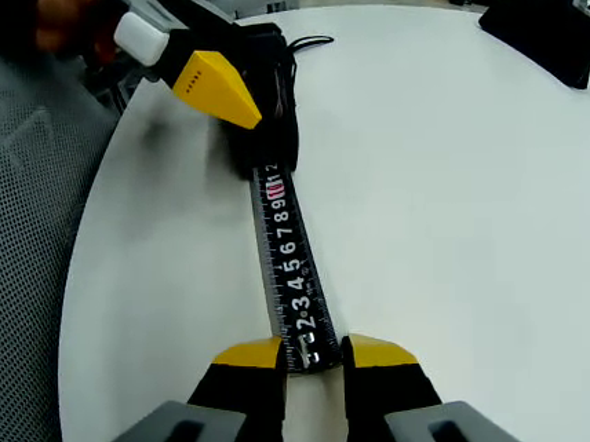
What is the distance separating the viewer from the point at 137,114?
0.266 meters

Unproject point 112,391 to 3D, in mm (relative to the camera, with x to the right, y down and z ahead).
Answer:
(-100, 95, 116)

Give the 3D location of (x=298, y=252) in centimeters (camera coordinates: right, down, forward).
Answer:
(0.2, 1.6, 14.2)

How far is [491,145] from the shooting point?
0.193m

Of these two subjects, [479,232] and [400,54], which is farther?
[400,54]

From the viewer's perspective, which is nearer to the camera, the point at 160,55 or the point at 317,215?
the point at 160,55

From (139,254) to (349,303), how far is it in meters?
0.129

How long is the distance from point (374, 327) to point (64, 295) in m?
0.199

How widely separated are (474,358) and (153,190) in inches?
8.97

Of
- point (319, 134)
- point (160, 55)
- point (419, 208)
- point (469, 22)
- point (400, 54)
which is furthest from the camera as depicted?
point (469, 22)

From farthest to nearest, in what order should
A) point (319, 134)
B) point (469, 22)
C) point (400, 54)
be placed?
point (469, 22) > point (400, 54) > point (319, 134)

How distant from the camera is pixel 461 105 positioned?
226 millimetres

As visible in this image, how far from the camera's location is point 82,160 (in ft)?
0.726

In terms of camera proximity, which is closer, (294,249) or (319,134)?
(294,249)

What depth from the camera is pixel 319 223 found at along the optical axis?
168mm

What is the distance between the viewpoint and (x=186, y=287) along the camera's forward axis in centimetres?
15.1

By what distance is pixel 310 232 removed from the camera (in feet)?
0.543

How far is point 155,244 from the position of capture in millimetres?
170

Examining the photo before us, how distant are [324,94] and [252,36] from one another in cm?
11.8

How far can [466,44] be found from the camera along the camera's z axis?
1.036 ft

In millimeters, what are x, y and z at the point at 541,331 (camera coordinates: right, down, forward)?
(135, 65, 111)

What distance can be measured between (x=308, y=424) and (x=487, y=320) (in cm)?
10.3

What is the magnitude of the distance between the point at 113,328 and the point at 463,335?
0.189 meters
